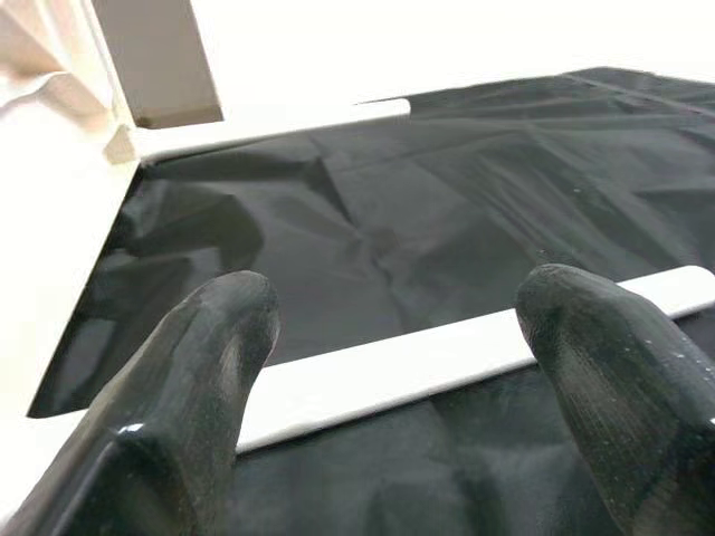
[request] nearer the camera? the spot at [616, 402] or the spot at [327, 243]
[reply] The spot at [616, 402]
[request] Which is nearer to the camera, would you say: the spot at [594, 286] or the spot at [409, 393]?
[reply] The spot at [594, 286]
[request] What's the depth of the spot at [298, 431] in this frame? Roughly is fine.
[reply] 211 millimeters
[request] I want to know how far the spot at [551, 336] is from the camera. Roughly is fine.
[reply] 88 millimeters
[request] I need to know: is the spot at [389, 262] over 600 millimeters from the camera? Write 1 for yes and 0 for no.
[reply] 0
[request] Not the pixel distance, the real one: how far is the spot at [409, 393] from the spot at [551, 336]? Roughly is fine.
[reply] 141 millimeters
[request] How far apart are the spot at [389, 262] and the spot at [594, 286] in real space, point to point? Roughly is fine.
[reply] 259 millimeters
